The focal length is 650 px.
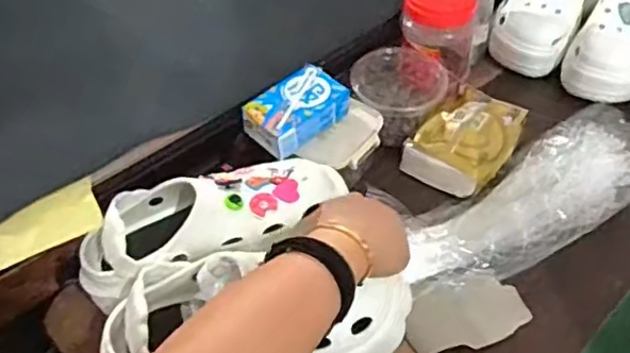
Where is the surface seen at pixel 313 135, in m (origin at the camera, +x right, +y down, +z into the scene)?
(-0.002, -0.046, 0.731)

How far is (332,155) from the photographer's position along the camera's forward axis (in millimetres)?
720

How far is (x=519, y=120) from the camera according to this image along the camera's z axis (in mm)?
763

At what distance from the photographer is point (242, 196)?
0.62 metres

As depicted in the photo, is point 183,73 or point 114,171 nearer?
point 114,171

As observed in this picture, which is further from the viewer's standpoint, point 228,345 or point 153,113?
point 153,113

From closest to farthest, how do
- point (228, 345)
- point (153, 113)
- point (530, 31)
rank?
point (228, 345) < point (153, 113) < point (530, 31)

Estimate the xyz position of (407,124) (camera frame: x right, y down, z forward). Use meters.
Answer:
(0.110, -0.062, 0.781)

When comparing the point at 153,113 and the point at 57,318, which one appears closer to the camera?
the point at 57,318

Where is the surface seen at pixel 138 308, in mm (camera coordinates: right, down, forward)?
(-148, 112, 548)

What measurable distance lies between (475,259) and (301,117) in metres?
0.24

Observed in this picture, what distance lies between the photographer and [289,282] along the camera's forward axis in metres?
0.42

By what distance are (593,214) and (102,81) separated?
22.86 inches

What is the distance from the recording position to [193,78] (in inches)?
32.26

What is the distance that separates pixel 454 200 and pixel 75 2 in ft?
1.73

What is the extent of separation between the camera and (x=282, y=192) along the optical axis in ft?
2.08

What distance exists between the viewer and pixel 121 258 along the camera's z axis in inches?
23.04

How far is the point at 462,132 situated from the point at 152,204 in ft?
1.14

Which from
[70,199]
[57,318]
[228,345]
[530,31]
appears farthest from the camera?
[530,31]

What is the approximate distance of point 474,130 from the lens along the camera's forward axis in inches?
28.89

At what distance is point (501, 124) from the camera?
750mm

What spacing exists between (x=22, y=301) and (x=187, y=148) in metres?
0.23

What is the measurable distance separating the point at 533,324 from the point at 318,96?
327 millimetres
